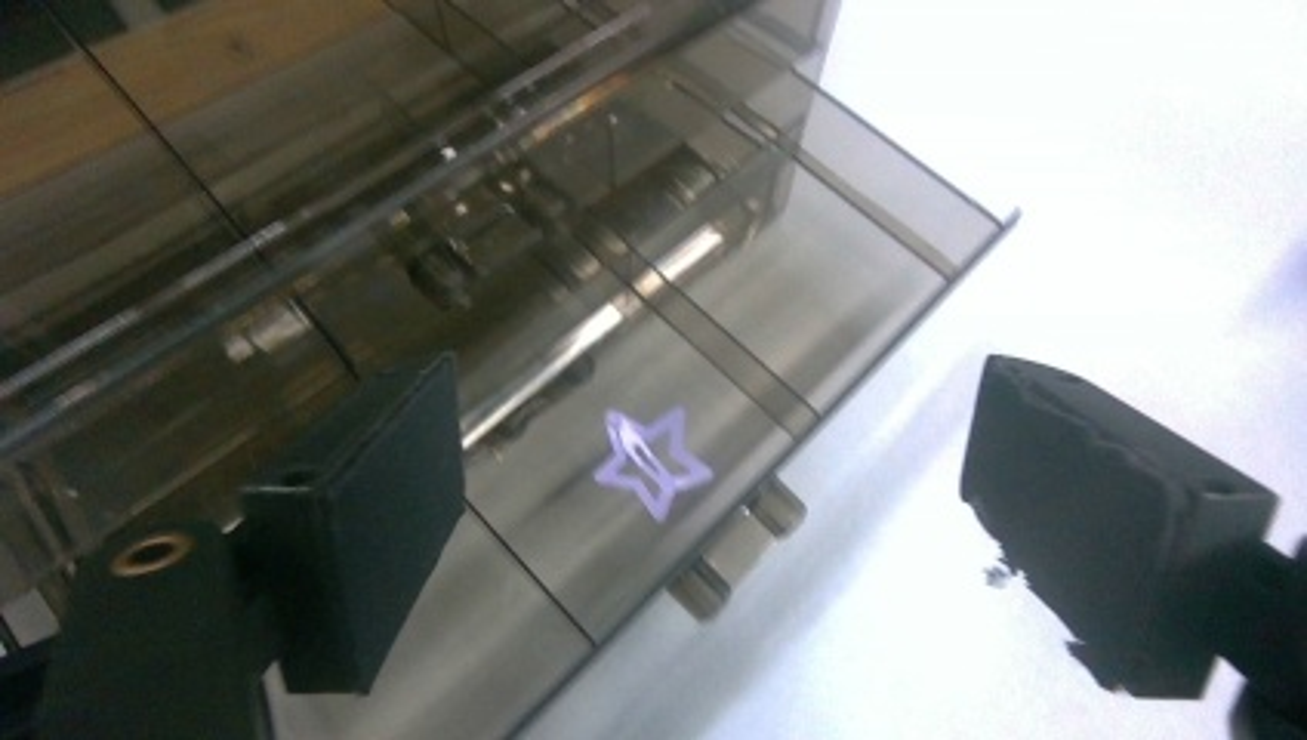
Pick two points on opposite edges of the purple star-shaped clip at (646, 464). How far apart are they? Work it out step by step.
Physical span: about 3.0 cm
Edge pixels: (602, 467), (700, 462)
Span in pixels = sqrt((700 - 602)^2 + (467 - 462)^2) = 98 px
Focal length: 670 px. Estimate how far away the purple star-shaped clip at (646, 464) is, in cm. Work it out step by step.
Depth = focal length * physical span / span in pixels = 670 * 3.0 / 98 = 20.5 cm
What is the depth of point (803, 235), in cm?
24.5
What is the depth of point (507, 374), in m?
0.184
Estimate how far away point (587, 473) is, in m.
0.201
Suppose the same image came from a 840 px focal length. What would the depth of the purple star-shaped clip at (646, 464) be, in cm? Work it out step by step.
Depth = focal length * physical span / span in pixels = 840 * 3.0 / 98 = 25.7 cm
